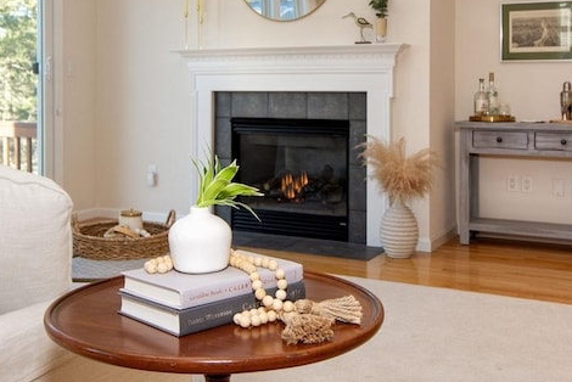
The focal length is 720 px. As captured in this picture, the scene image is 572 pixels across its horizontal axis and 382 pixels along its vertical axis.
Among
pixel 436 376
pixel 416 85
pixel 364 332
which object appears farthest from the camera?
pixel 416 85

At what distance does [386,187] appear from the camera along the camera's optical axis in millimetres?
4388

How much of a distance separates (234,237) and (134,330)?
3.80 m

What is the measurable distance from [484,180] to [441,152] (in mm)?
506

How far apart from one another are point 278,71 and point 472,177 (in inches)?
61.8

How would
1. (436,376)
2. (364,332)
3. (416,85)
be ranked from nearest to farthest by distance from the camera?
(364,332) → (436,376) → (416,85)

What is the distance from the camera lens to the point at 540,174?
16.3 ft

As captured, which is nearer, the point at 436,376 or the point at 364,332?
the point at 364,332

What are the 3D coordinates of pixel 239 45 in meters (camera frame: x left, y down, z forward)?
(0.34, -1.04, 5.15)

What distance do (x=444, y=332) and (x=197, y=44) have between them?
3148 mm

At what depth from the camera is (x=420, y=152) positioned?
14.6ft

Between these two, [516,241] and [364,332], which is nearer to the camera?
[364,332]

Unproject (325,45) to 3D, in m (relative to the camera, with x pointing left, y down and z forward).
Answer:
(-0.26, -0.97, 4.80)

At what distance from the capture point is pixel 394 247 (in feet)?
14.5

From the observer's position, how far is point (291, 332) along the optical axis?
112 centimetres

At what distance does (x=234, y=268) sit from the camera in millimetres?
1302

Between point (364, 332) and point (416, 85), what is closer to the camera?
point (364, 332)

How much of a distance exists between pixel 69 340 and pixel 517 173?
173 inches

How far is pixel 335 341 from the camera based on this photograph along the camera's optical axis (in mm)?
1128

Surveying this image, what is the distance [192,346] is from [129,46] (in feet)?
16.0

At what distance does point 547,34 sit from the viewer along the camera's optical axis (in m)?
4.88

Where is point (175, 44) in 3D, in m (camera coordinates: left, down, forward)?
(0.84, -1.11, 5.45)

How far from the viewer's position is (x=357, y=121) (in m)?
4.78
